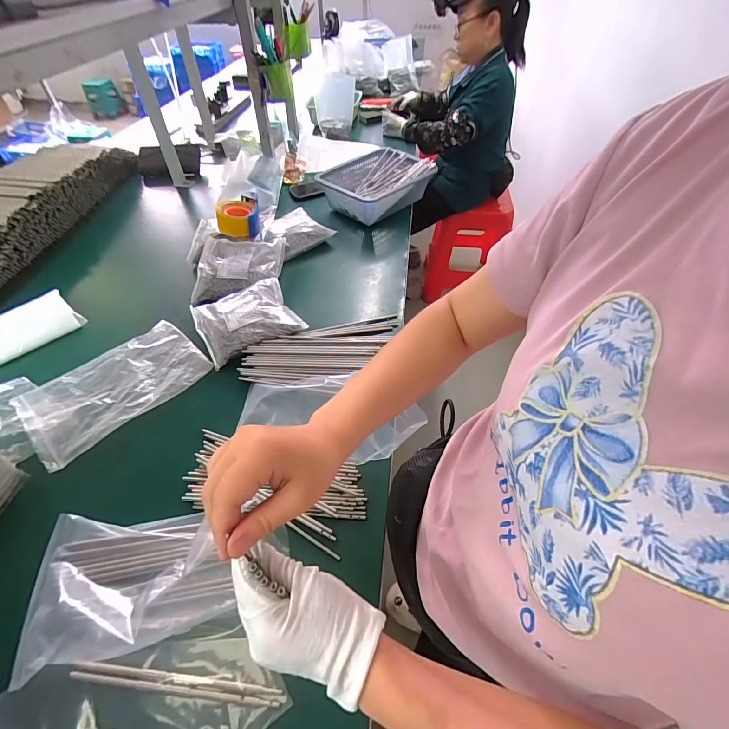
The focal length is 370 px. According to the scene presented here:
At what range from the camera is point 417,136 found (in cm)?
130.0

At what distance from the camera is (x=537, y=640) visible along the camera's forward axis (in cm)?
24.2

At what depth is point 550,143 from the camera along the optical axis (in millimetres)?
1484

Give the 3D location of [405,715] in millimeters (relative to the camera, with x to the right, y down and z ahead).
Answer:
(26, 219, 231)

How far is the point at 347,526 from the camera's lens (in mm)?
514

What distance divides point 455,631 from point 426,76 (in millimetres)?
2275

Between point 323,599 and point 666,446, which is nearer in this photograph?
point 666,446

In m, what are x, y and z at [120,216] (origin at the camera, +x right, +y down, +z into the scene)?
(-0.730, -0.442, 1.107)

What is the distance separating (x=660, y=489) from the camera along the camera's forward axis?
0.173m

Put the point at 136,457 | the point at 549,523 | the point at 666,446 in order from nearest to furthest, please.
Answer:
the point at 666,446 < the point at 549,523 < the point at 136,457

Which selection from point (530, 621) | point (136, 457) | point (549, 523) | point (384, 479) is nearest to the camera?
point (549, 523)

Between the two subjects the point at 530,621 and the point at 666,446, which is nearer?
the point at 666,446

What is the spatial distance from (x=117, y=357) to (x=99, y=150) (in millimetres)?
701

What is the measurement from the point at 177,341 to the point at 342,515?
486 mm

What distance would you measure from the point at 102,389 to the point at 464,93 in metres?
1.349

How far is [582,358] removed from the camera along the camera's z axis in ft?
0.692

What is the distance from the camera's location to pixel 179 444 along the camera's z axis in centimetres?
66.6

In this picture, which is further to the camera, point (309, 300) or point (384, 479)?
point (309, 300)

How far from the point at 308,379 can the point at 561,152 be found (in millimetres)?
1543

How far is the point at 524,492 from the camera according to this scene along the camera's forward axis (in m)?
0.238

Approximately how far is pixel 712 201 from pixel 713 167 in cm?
1.8

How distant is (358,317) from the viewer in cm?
80.5

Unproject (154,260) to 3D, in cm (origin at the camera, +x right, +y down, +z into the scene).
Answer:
(-53.0, -26.3, 93.5)
